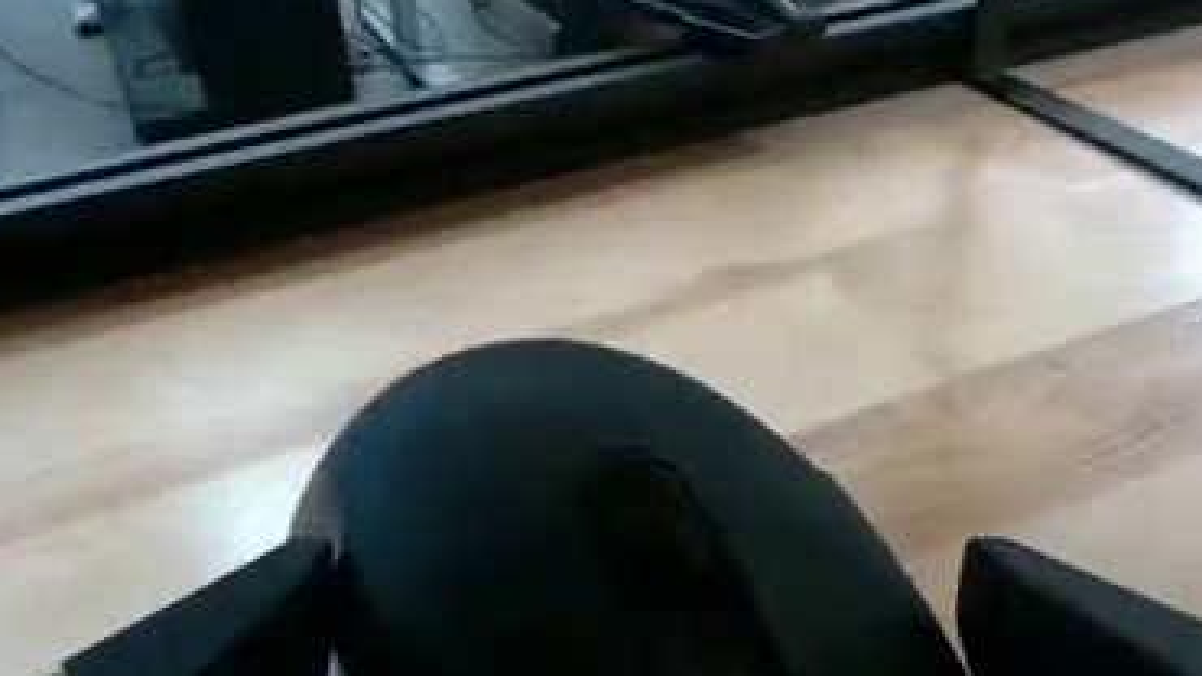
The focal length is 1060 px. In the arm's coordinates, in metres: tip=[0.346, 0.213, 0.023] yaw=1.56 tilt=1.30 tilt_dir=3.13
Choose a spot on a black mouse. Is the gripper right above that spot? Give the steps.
Black mouse: pixel (625, 632)
Spot straight below the gripper: (652, 584)
Gap right in the image ≈ -0.005 m
Gap up in the image ≈ -0.016 m
Image right, in the arm's axes = (cos(yaw), sin(yaw)) = (cos(1.56), sin(1.56)) = (0.011, 1.000)
Image up, in the arm's axes = (-sin(yaw), cos(yaw)) = (-1.000, 0.011)
Move = gap right · image right + gap up · image up = -0.005 · (0.011, 1.000) + (-0.016) · (-1.000, 0.011) = (0.016, -0.005) m
New position = tip + move = (0.346, 0.213) + (0.016, -0.005) = (0.362, 0.208) m
Length of the move = √(0.016² + (-0.005)²) = 0.017 m
Lined up (within 0.02 m)? 0.017 < 0.02, so yes
